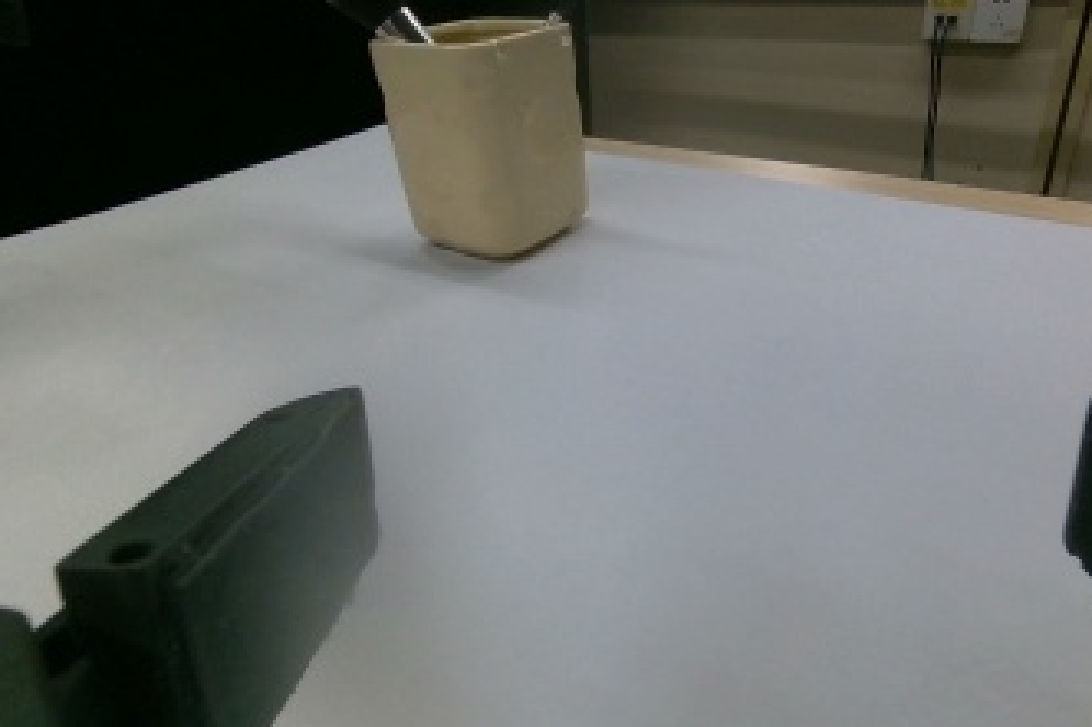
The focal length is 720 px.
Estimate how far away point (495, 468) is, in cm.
24.1
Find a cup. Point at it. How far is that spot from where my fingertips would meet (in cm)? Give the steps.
Where the fingertips would meet: at (709, 406), depth ≈ 11.2 cm
Cup: at (481, 110), depth ≈ 33.6 cm
Ahead = object depth - fingertip depth = 33.6 - 11.2 = 22.4 cm
Right of the fingertips ≈ -9.0 cm
Down from the fingertips ≈ -12.6 cm
Straight-line distance = √(ahead² + right² + down²) = √(22.4² + (-9.0)² + (-12.6)²) = 27.2 cm
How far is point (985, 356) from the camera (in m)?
0.276
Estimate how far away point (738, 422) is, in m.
0.252
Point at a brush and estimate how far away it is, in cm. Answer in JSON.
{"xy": [386, 14], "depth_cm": 35.0}
